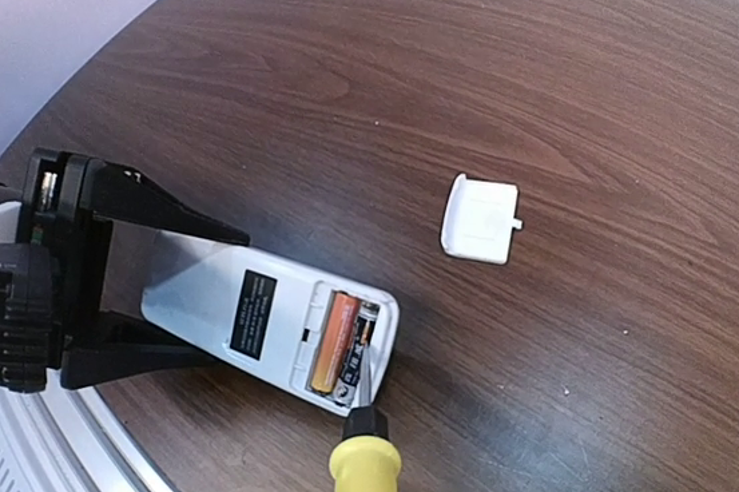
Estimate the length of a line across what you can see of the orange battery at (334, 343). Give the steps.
Physical span ≈ 4.2 cm
Edges: (321, 391), (348, 295)
Span in the image = √((348 - 321)² + (391 - 295)²) = 100 px
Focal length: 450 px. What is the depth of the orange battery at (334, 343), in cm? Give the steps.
Depth = focal length × physical span / span in the image = 450 × 4.2 / 100 = 18.9 cm
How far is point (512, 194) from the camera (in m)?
0.236
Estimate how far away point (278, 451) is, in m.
0.209
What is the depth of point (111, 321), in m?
0.207
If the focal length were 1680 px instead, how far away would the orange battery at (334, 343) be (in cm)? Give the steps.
Depth = focal length × physical span / span in the image = 1680 × 4.2 / 100 = 70.6 cm
